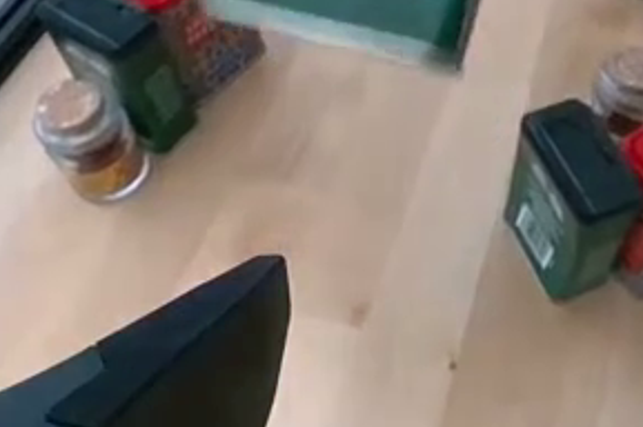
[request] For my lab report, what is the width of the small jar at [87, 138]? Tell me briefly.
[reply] For the small jar at [87, 138], the width is 38mm.
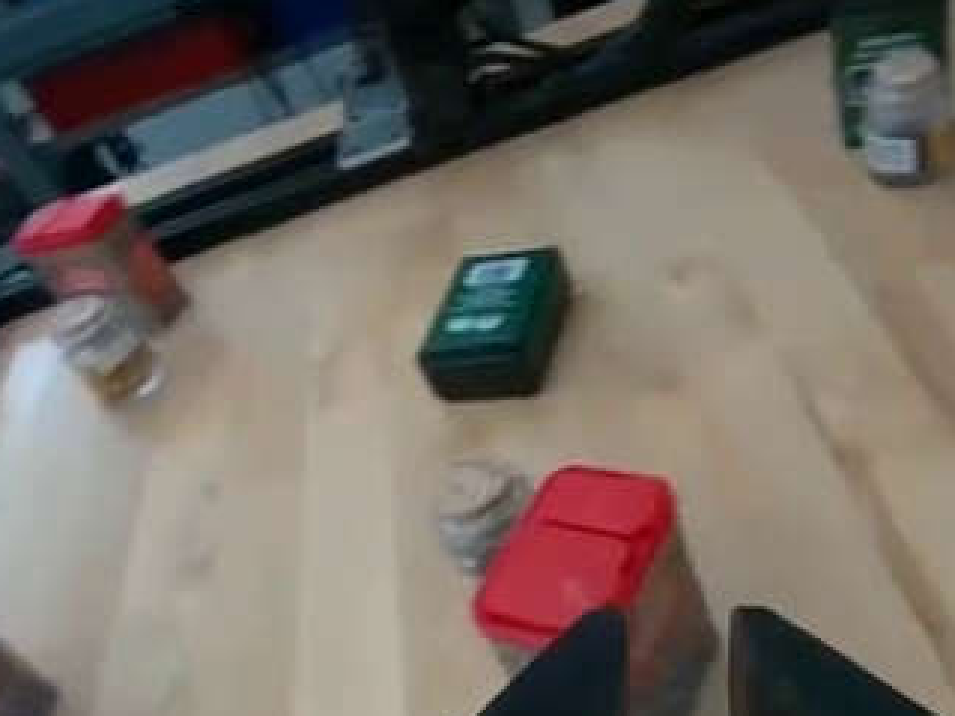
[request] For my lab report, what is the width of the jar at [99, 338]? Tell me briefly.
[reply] For the jar at [99, 338], the width is 42mm.
